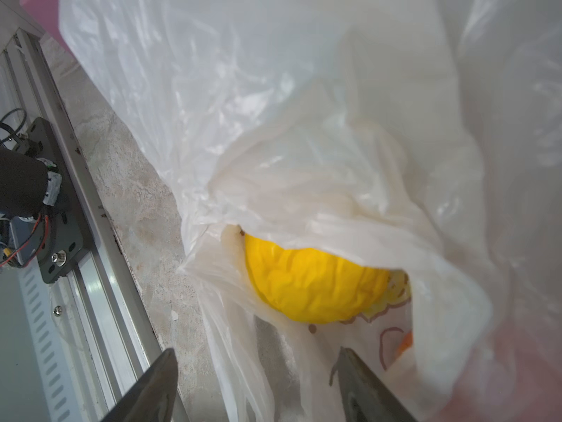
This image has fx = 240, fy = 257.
**The spot at (38, 65) and the spot at (155, 244): which one is nearer to the camera?**
spot at (155, 244)

**How far is the spot at (174, 74) located from the spot at (78, 346) in cm?**
27.2

**Which is the closer of the two, the spot at (174, 74) or the spot at (77, 328)?**
spot at (174, 74)

**How much is the distance from the spot at (38, 65) to the spot at (77, 328) in cm?**
37.7

**By how much does the camera's distance to the spot at (49, 41) exceed its distance to the spot at (78, 346) in cm?**
13.2

**please estimate depth for the spot at (58, 74)
In cm, please.**
31.6

